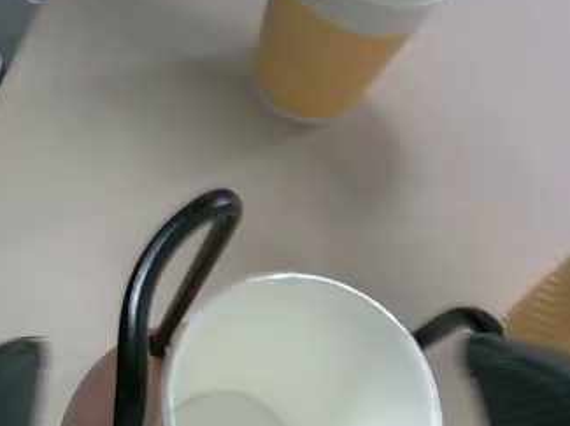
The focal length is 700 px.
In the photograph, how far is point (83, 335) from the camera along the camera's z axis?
10.20 inches

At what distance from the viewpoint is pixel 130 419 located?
154 mm

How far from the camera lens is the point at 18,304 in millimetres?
257

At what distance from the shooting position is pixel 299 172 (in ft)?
1.11

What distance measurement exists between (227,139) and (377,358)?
0.530 ft

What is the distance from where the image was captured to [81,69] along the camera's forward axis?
1.074 ft

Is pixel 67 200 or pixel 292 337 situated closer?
pixel 292 337

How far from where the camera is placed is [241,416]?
0.851 ft

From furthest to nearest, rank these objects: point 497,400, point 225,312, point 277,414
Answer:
point 277,414, point 225,312, point 497,400

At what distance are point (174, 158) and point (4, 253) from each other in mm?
89

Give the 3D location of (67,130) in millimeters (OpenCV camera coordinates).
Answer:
(-97, -37, 307)

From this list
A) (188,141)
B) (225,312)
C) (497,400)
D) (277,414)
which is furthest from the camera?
(188,141)

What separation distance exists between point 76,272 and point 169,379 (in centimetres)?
11.4

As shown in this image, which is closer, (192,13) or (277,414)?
(277,414)

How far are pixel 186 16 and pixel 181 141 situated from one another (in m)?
0.08

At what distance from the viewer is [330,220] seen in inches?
12.94

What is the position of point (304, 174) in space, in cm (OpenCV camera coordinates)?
(0.8, -1.7, 33.8)

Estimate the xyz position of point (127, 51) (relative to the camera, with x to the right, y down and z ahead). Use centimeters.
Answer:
(-7.7, -7.8, 34.2)

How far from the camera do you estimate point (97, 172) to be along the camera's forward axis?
300 millimetres

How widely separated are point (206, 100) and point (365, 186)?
87 mm

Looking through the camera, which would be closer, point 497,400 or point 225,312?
point 497,400

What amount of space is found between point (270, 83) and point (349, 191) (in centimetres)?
6.3

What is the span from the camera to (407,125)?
376mm
